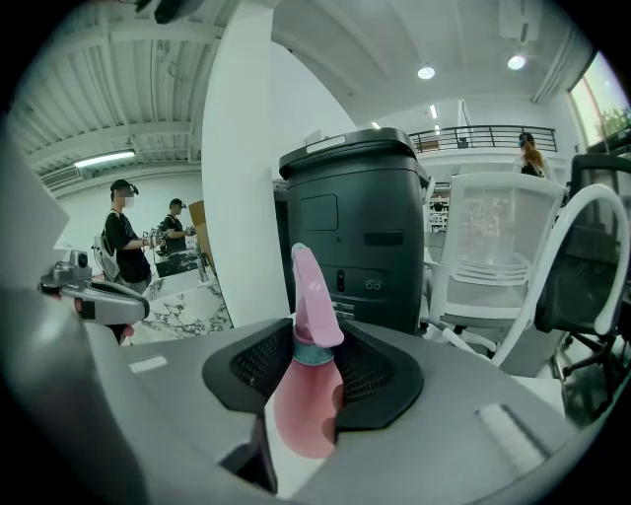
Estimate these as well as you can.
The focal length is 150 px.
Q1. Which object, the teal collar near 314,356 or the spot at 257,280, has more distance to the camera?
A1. The spot at 257,280

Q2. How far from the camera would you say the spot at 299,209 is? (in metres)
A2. 0.565 metres

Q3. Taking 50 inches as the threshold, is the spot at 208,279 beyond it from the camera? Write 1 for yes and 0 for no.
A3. 0

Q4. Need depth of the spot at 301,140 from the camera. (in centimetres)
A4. 161.0 centimetres

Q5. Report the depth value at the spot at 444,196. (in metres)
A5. 4.478 metres

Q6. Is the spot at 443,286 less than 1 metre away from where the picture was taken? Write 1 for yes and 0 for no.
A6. 1

